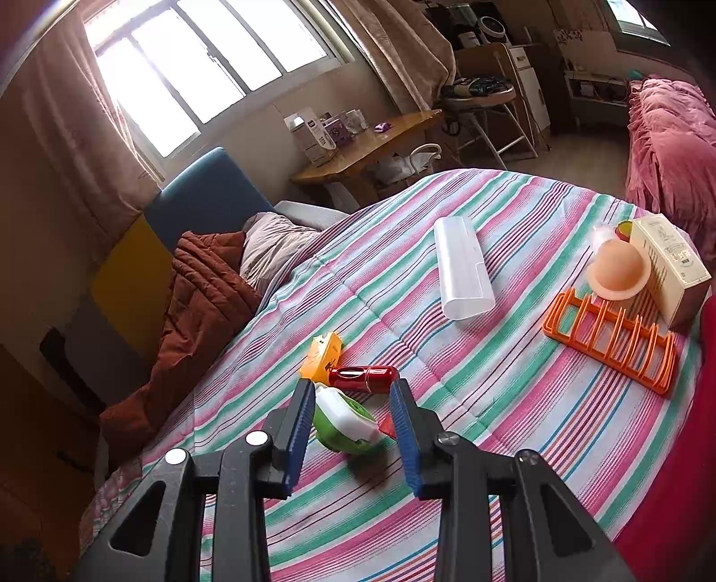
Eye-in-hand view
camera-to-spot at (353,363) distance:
0.30 meters.
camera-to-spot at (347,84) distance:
1.08 meters.
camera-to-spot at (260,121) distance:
1.01 meters.
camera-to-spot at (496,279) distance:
0.27 meters.
